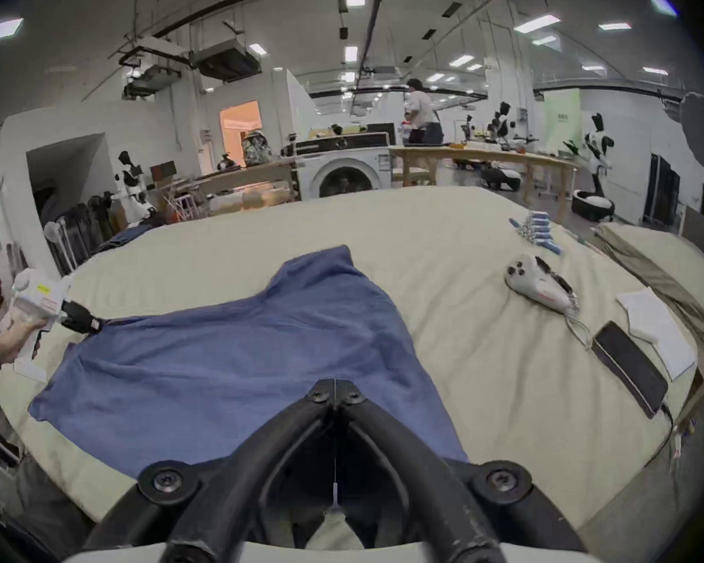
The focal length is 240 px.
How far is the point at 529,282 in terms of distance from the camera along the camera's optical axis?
26.6 centimetres

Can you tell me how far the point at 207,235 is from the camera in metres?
0.57

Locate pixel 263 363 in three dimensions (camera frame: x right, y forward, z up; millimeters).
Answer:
(-98, 249, -92)

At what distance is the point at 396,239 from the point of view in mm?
412

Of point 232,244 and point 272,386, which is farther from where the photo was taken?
point 232,244

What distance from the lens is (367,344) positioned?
24.5 cm

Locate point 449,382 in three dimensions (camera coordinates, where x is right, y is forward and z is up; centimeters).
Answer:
(9.6, 21.2, -9.8)

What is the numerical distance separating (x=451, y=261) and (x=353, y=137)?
132.8cm

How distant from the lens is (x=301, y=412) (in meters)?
0.09

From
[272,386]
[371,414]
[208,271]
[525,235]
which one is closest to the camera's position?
[371,414]

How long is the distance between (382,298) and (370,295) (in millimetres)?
15

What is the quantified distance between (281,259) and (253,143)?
1365mm

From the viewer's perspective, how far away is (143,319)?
12.49 inches

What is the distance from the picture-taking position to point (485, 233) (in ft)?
1.28

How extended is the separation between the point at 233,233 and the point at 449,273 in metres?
0.50

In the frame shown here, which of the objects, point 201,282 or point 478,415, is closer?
point 478,415

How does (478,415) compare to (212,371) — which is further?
(212,371)

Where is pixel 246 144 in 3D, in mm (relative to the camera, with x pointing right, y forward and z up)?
(-690, 1342, 918)

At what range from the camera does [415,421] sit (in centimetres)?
17.8

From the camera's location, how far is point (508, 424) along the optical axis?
0.17 metres

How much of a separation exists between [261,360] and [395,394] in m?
0.15

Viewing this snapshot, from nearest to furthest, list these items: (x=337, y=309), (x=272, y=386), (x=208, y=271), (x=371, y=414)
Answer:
1. (x=371, y=414)
2. (x=272, y=386)
3. (x=337, y=309)
4. (x=208, y=271)

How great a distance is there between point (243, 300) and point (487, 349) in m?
0.32
